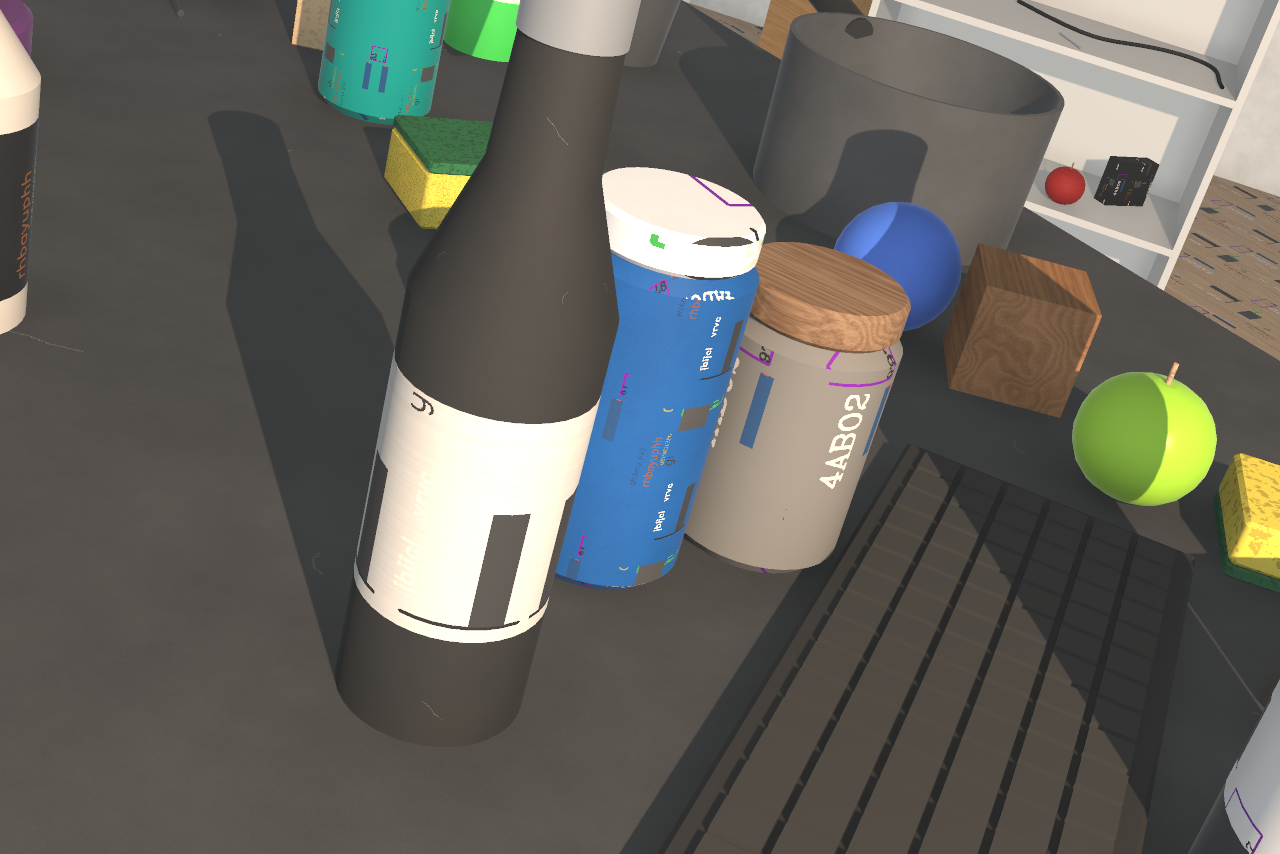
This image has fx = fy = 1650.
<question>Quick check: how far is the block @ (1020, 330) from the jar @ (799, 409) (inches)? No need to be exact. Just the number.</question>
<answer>10</answer>
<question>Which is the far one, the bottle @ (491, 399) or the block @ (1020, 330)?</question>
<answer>block</answer>
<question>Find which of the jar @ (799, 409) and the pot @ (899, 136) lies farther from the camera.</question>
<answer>pot</answer>
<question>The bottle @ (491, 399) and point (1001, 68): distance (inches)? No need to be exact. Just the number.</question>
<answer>27</answer>
